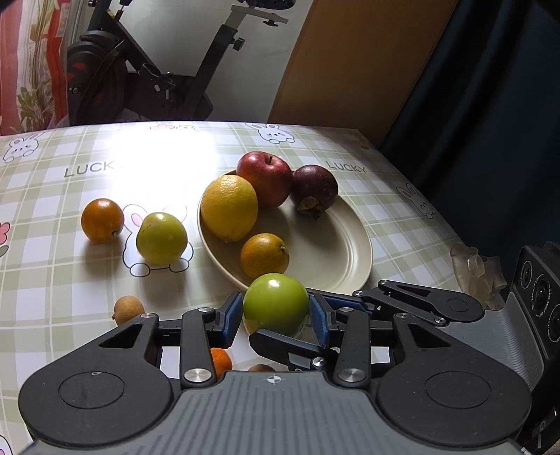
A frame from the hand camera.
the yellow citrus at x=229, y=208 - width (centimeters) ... 5.6
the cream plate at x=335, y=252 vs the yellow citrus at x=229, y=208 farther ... cream plate
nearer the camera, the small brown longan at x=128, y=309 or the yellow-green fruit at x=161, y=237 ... small brown longan
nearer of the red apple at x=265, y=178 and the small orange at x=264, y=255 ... small orange
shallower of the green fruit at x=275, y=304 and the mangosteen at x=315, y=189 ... green fruit
